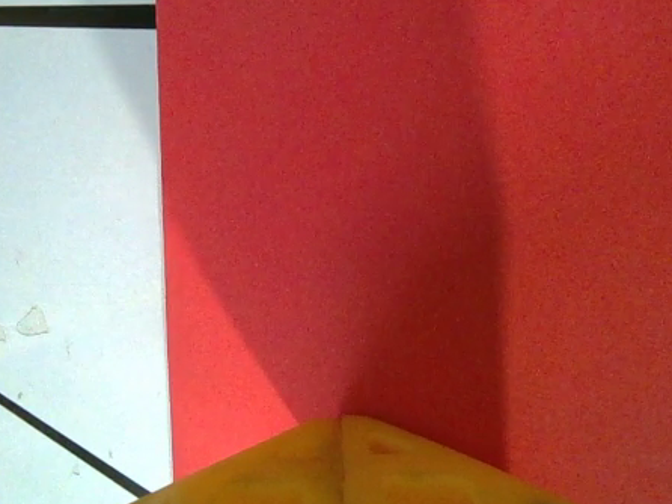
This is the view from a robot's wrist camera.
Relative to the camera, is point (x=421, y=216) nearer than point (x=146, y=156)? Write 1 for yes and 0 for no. 1
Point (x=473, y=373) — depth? 3.1 in
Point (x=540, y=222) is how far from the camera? 2.7 in
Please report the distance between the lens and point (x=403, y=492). 2.8 in
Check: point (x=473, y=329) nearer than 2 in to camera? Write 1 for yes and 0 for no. 0
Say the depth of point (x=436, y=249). 3.1 in
